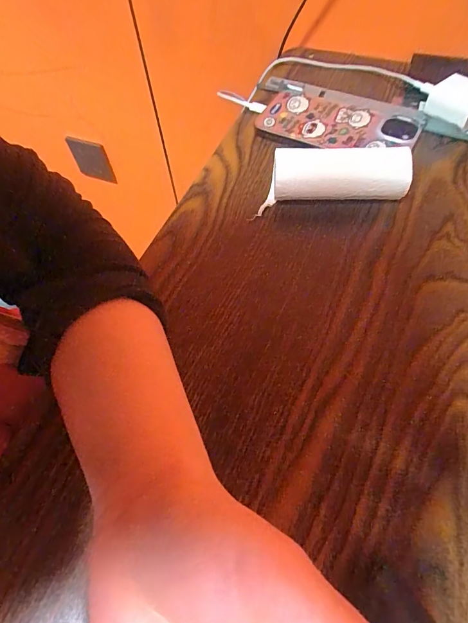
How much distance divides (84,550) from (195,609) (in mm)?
136

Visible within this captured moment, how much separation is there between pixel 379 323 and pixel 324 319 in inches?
1.44

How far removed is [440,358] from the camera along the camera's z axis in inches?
9.46

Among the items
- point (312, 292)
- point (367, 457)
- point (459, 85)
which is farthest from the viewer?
point (459, 85)

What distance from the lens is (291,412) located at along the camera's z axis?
0.751 feet

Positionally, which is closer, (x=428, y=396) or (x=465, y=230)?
(x=428, y=396)

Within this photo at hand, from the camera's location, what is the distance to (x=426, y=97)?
334 millimetres

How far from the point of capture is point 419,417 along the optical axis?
0.224m

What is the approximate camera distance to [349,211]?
0.301 m

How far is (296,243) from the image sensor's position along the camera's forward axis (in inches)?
11.39

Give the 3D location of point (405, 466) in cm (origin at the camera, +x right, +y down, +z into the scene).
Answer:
(9.6, 8.7, 21.1)

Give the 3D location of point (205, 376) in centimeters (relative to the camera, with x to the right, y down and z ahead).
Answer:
(-1.9, 4.2, 24.4)

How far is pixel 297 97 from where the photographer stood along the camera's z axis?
0.353 metres

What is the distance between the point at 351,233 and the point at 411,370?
11.3 cm

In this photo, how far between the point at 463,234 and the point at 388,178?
0.238 feet

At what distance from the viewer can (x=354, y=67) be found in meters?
0.380

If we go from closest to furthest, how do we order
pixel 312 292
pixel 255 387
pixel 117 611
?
pixel 117 611, pixel 255 387, pixel 312 292

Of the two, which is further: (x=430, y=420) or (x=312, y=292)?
(x=312, y=292)

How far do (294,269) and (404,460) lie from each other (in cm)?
14.3

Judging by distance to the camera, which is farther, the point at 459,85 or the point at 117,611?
the point at 459,85

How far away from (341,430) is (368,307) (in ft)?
0.289

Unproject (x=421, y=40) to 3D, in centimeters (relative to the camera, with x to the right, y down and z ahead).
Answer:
(19.2, -27.9, 38.5)

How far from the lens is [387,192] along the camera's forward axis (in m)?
0.290
